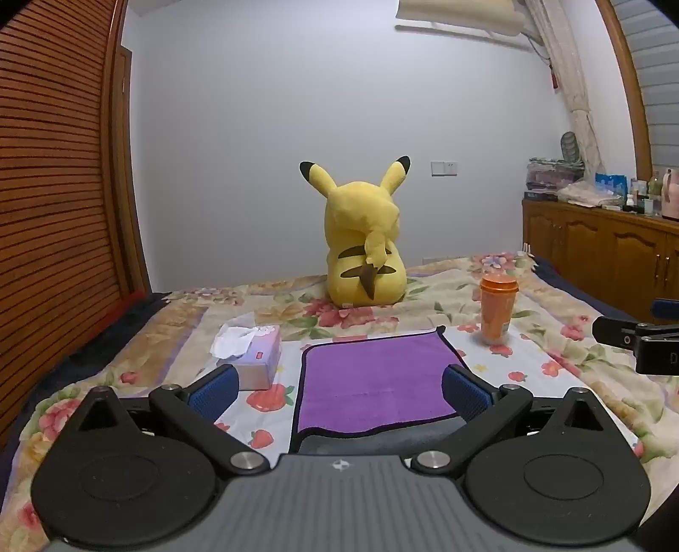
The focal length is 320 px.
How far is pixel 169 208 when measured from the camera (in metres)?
1.709

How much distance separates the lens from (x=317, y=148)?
66.36 inches

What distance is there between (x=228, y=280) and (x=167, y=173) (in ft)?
2.610

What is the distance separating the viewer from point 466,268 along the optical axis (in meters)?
1.121

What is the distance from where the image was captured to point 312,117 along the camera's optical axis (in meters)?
1.626

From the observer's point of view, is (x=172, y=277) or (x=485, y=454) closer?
(x=485, y=454)

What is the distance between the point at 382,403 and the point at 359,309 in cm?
42.4

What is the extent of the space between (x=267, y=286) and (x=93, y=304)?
623mm

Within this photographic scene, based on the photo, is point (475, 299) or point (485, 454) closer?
point (485, 454)

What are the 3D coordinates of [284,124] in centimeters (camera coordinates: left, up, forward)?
(34.6, 98.6, 162.3)

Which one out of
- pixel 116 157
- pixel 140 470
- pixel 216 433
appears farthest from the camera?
pixel 116 157

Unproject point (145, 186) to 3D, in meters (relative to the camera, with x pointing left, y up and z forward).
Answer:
(1.270, 0.688, 1.646)

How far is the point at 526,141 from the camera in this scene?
1.696 meters

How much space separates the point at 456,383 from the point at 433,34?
7.407 feet

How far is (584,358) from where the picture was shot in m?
0.493

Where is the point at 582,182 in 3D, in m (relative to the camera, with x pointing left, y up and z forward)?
(-1.424, 0.668, 1.399)

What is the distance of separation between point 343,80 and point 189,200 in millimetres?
1181

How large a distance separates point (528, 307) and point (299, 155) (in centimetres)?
146.2

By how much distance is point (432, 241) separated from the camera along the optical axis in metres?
1.906

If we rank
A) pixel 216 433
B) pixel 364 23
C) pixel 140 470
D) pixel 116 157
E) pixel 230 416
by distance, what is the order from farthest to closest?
pixel 364 23
pixel 116 157
pixel 230 416
pixel 216 433
pixel 140 470

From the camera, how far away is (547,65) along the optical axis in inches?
58.32

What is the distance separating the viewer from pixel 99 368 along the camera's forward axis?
51.7 centimetres

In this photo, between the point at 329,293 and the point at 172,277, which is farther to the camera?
the point at 172,277
